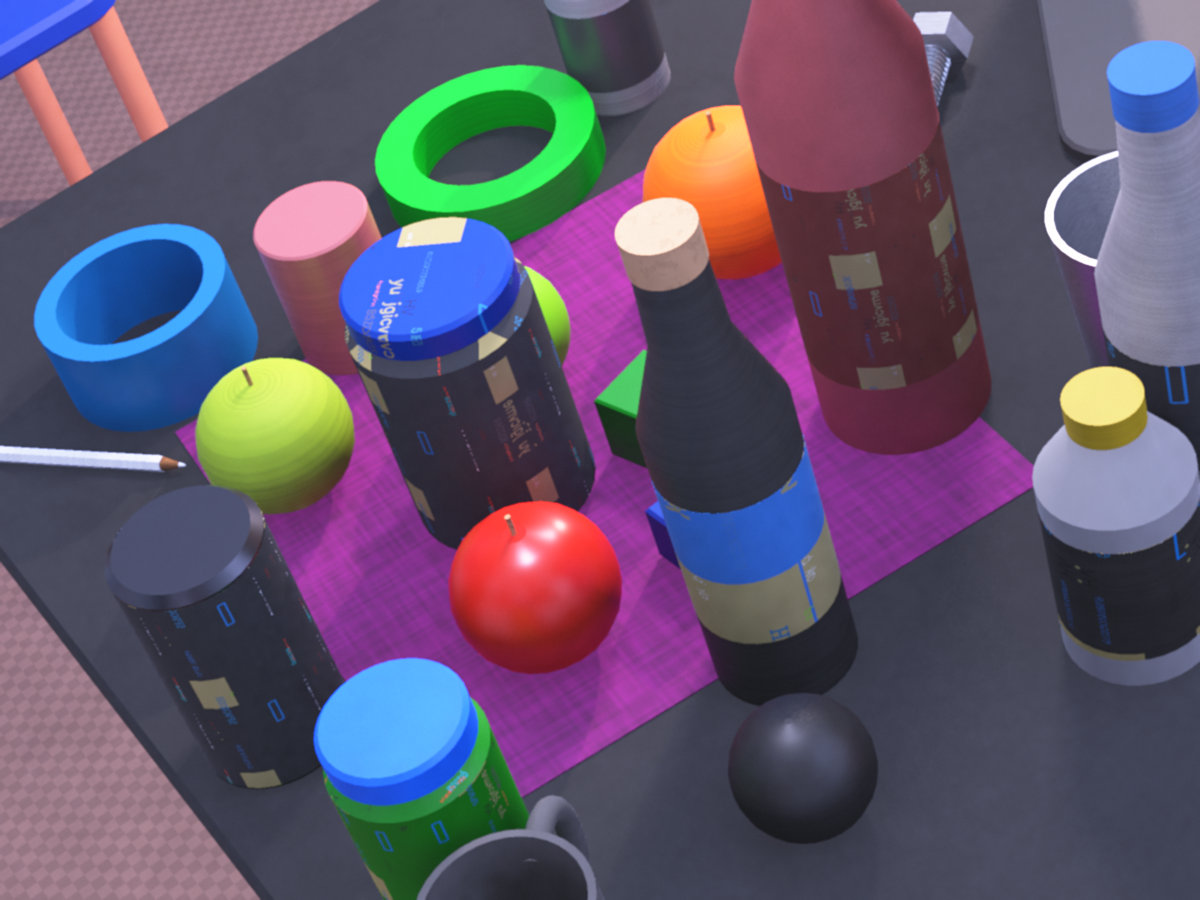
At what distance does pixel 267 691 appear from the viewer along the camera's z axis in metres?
1.051

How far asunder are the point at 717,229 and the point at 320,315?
19.4 cm

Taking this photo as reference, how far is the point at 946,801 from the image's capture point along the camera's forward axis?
1.003 meters

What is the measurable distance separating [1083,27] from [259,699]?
546mm

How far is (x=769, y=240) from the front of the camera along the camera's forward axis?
120.3 cm

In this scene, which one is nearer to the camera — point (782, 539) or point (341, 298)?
point (782, 539)

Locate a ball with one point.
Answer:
(803, 768)

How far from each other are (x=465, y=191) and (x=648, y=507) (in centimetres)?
23.4

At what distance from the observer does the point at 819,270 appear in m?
1.072

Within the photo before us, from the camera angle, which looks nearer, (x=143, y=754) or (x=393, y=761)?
(x=393, y=761)

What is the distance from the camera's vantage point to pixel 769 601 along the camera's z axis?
101.1cm

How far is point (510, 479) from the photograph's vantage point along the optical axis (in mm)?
1119

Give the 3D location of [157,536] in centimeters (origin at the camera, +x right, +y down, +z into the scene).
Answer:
(-17.4, 3.4, 103.6)

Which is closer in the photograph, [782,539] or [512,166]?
[782,539]

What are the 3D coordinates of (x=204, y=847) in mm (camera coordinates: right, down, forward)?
(-331, 332, 2196)

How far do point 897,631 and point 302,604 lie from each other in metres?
0.242

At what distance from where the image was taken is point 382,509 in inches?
47.02

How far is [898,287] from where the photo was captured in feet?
3.517
